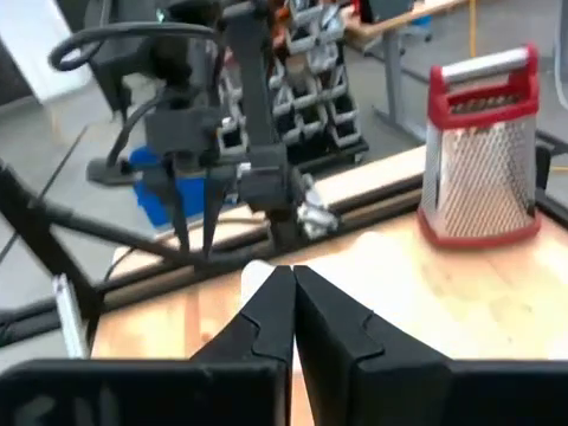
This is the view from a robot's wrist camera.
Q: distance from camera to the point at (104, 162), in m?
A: Maybe 0.337 meters.
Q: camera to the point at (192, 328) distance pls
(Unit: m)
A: Roughly 0.573 meters from the viewpoint.
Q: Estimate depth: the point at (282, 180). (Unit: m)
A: The point at (282, 180) sits about 0.570 meters away.
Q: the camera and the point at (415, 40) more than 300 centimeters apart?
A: Yes
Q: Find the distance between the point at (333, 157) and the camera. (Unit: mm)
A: Depth: 2414 millimeters.
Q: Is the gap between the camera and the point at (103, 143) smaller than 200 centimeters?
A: No
